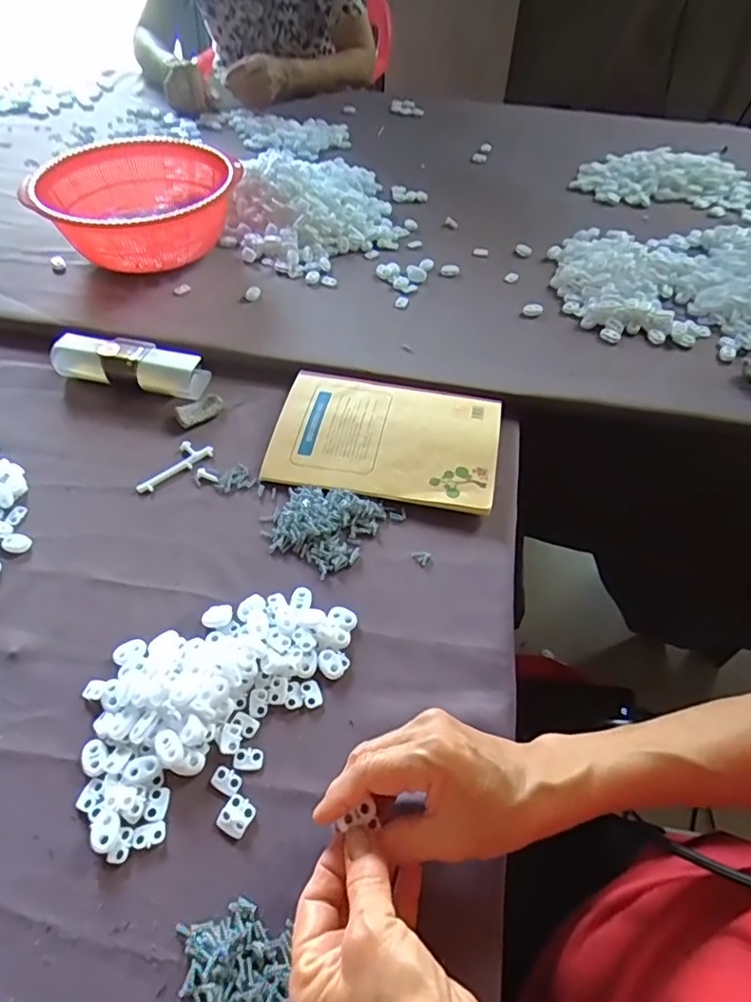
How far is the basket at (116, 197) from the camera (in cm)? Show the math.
Endpoints: (18, 200), (230, 200)
True span ≈ 27.2 cm
Span in the image = 230 - 18 = 212 px
Focal length ≈ 560 px
Distance from the camera = focal length × true span / span in the image = 560 × 27.2 / 212 = 71.8 cm
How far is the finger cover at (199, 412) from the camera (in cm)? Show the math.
Endpoints: (176, 420), (223, 403)
True span ≈ 5.0 cm
Span in the image = √((223 - 176)² + (420 - 403)²) = 50 px
Distance from the camera = focal length × true span / span in the image = 560 × 5.0 / 50 = 56.0 cm
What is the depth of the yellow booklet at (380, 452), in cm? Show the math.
Endpoints: (276, 424), (498, 459)
True span ≈ 21.1 cm
Span in the image = √((498 - 276)² + (459 - 424)²) = 225 px
Distance from the camera = focal length × true span / span in the image = 560 × 21.1 / 225 = 52.5 cm
